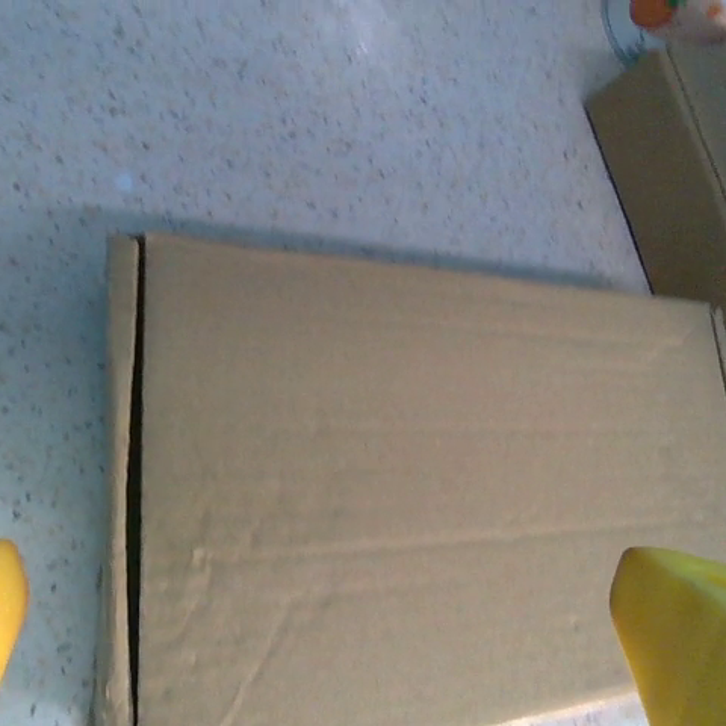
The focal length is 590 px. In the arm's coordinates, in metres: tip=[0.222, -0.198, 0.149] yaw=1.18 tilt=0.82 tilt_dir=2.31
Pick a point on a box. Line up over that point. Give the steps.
Box: at (387, 472)
Where the gripper would land: (193, 549)
Error right in the picture: about 0.065 m
Error up in the picture: about 0.024 m
Picture right, in the arm's axes = (cos(yaw), sin(yaw)) = (cos(1.18), sin(1.18)) = (0.381, 0.925)
Picture up, in the arm's axes = (-sin(yaw), cos(yaw)) = (-0.925, 0.381)
Move = error right * picture right + error up * picture up = 0.065 * (0.381, 0.925) + 0.024 * (-0.925, 0.381) = (0.003, 0.069) m
New position = tip + move = (0.222, -0.198) + (0.003, 0.069) = (0.225, -0.129) m
Length of the move = sqrt(0.003^2 + 0.069^2) = 0.069 m
Lined up already (within 0.02 m)? 0.069 >= 0.02, so no
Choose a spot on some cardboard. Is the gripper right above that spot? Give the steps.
Cardboard: at (693, 127)
Where the gripper would land: (193, 549)
Error right in the picture: about 0.248 m
Error up in the picture: about 0.207 m
Picture right, in the arm's axes = (cos(yaw), sin(yaw)) = (cos(1.18), sin(1.18)) = (0.381, 0.925)
Picture up, in the arm's axes = (-sin(yaw), cos(yaw)) = (-0.925, 0.381)
Move = error right * picture right + error up * picture up = 0.248 * (0.381, 0.925) + 0.207 * (-0.925, 0.381) = (-0.097, 0.308) m
New position = tip + move = (0.222, -0.198) + (-0.097, 0.308) = (0.125, 0.110) m
Length of the move = sqrt((-0.097)^2 + 0.308^2) = 0.323 m
Lined up (within 0.02 m)? 0.323 >= 0.02, so no
